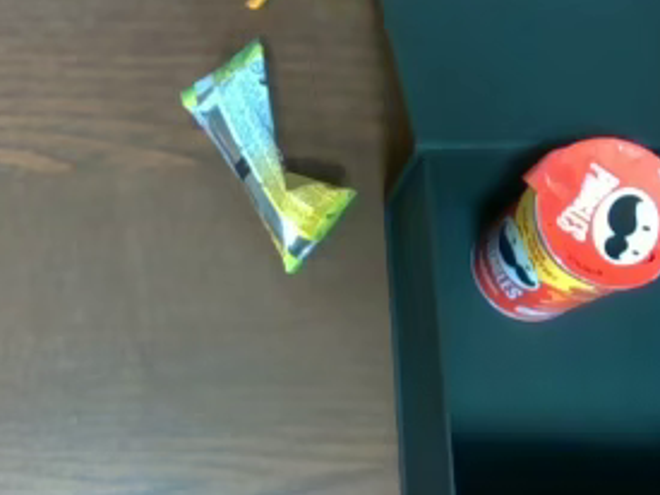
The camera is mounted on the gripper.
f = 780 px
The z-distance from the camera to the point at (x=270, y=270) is 0.45 m.
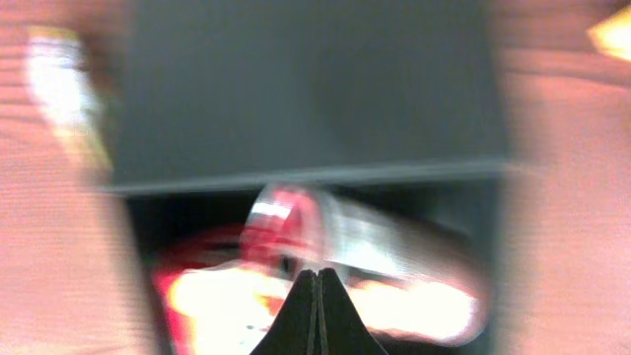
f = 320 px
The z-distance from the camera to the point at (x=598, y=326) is 0.23 m.
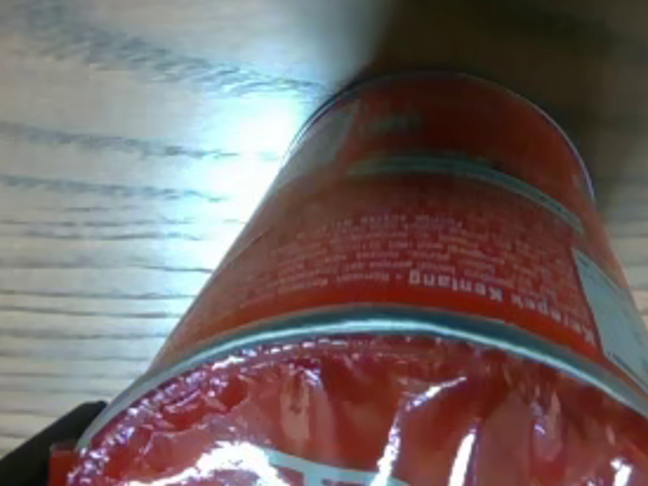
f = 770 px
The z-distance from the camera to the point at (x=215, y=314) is 0.08 m.
